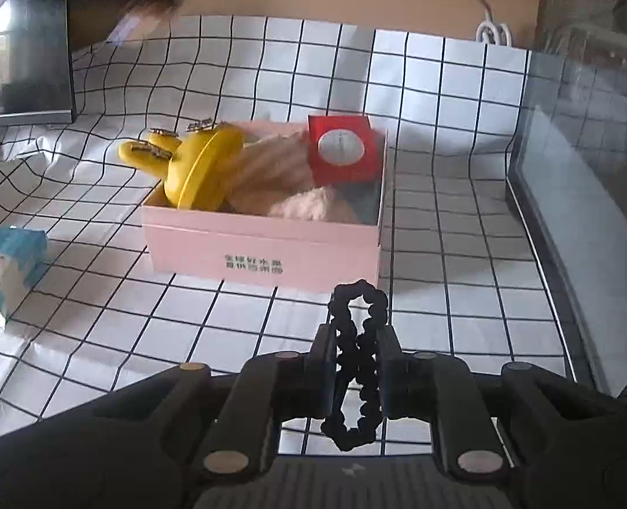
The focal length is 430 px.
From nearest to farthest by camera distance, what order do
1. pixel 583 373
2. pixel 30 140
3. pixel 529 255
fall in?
pixel 583 373 < pixel 529 255 < pixel 30 140

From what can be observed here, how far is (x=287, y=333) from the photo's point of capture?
322 mm

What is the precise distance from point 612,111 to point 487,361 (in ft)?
0.67

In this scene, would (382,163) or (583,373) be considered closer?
(583,373)

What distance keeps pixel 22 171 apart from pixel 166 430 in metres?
0.58

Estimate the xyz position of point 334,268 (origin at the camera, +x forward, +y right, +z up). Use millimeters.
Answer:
(337, 16, -11)

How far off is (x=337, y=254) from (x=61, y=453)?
0.919 feet

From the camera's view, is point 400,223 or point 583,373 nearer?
point 583,373

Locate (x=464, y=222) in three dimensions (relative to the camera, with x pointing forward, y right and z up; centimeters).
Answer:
(43.5, 15.8, 3.3)

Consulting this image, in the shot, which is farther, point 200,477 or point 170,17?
point 170,17

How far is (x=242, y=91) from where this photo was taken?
0.48 meters

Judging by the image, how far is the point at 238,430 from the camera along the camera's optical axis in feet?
0.21

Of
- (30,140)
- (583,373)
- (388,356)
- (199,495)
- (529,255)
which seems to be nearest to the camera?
(199,495)

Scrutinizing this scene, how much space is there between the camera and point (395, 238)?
414mm

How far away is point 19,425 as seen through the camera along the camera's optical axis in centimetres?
24.3

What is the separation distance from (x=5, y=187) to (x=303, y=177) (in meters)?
0.41

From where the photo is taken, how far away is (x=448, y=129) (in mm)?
469

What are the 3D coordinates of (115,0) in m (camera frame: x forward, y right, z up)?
(0.472, -0.279, 0.338)

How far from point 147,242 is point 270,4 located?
0.30 meters

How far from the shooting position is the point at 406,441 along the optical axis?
0.25 m

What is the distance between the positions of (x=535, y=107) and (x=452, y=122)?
0.346 ft

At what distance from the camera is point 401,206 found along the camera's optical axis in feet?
1.50

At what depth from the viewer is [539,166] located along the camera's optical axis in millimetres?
372
